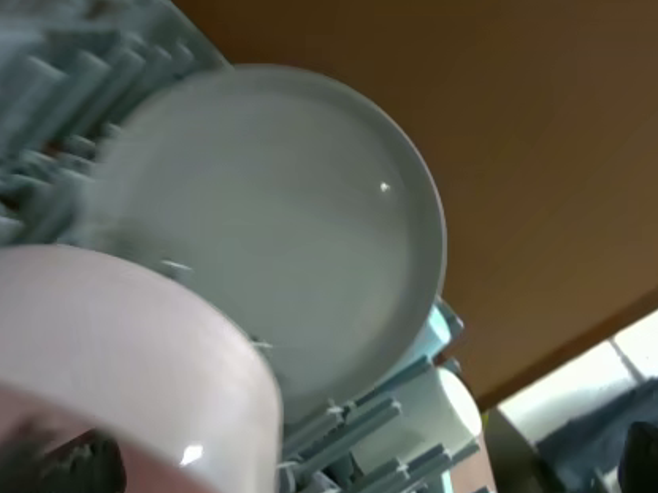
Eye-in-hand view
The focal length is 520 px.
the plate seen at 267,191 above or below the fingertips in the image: above
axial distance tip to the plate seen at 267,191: 19.1 cm
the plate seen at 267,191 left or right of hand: left
